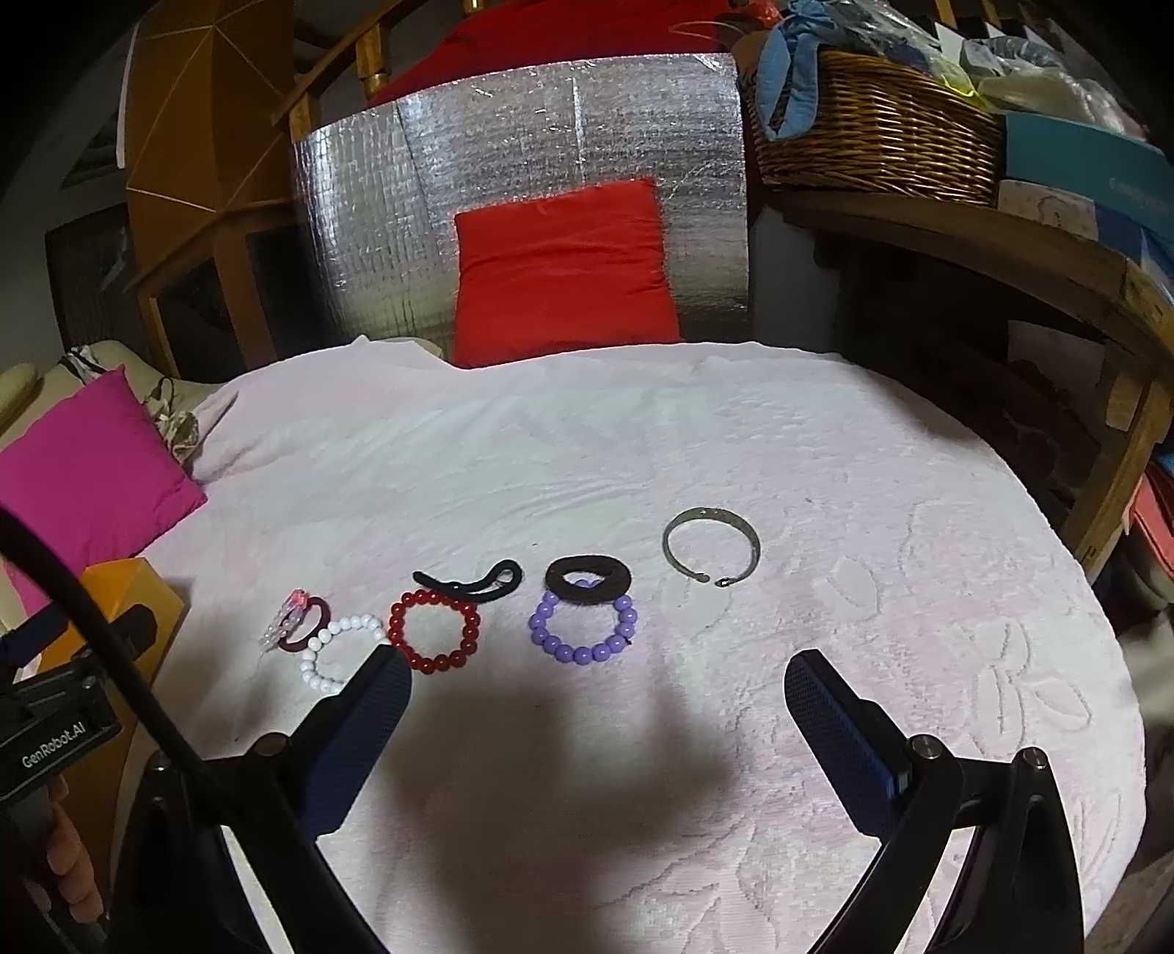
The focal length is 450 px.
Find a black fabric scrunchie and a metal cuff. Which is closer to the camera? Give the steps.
Black fabric scrunchie: at (617, 577), depth ≈ 26.8 cm
Metal cuff: at (719, 514), depth ≈ 30.7 cm
Depths: 26.8 < 30.7
Answer: black fabric scrunchie
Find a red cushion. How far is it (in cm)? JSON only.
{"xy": [564, 273], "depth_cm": 71.4}
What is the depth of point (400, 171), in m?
0.692
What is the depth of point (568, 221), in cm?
72.2
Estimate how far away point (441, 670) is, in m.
0.229
